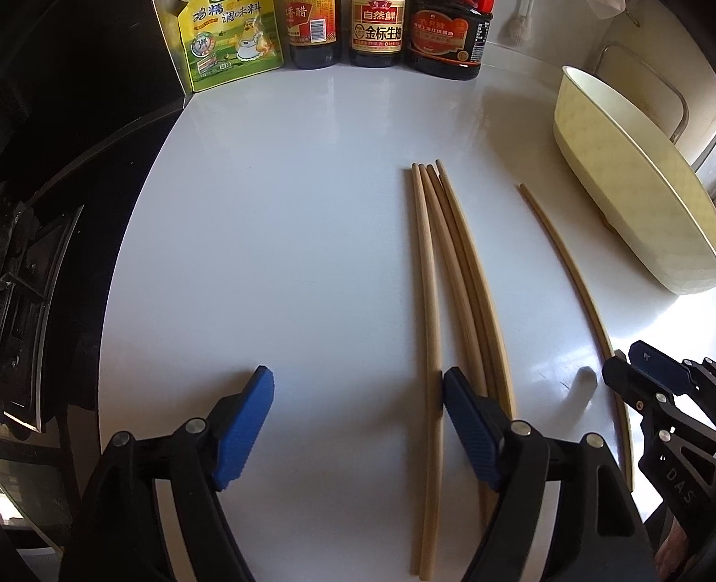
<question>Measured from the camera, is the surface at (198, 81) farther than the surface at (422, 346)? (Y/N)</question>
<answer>Y</answer>
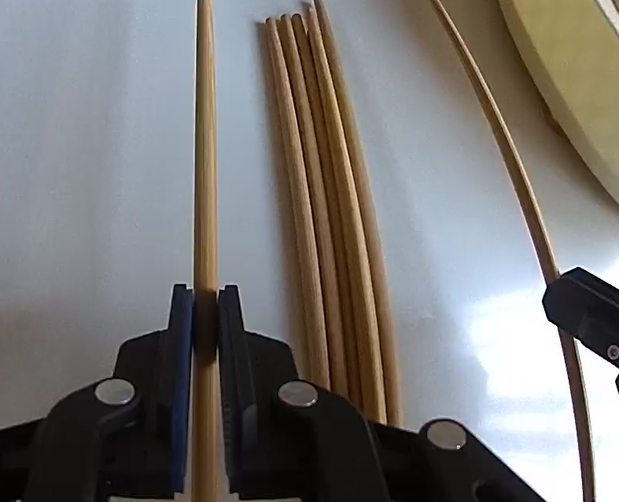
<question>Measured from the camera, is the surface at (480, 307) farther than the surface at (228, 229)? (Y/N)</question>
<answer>Y</answer>
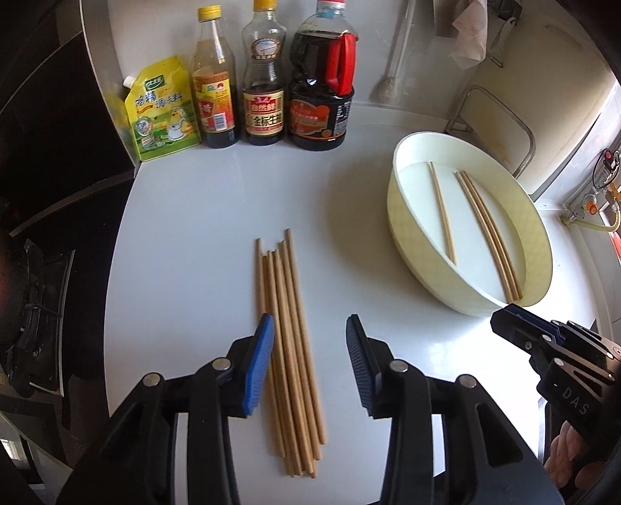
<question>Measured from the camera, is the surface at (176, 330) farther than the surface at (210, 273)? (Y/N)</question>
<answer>N</answer>
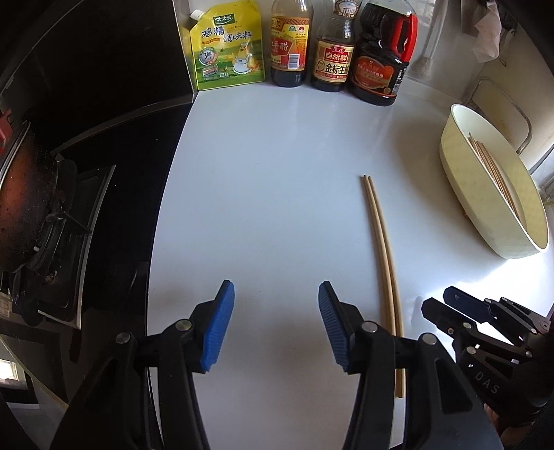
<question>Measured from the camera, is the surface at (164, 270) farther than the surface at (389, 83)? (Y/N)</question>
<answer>N</answer>
